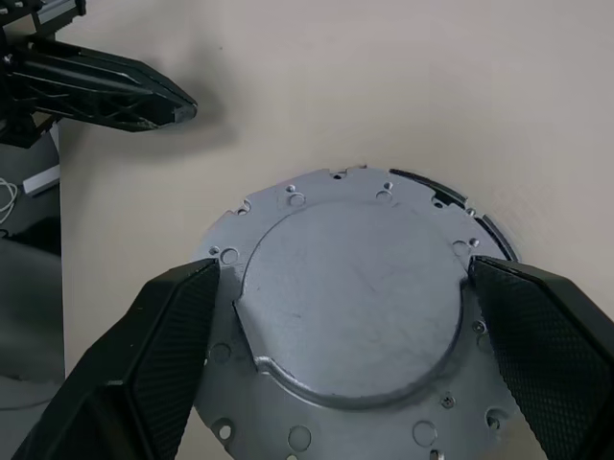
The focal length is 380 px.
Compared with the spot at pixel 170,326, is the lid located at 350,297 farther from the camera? Yep.
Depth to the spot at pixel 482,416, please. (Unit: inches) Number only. 3.2
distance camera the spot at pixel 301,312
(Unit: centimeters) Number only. 9.0
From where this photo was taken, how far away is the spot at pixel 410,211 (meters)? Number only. 0.106
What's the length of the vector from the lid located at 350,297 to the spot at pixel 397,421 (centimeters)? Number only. 2.9
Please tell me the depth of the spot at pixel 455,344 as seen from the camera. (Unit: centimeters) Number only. 8.7
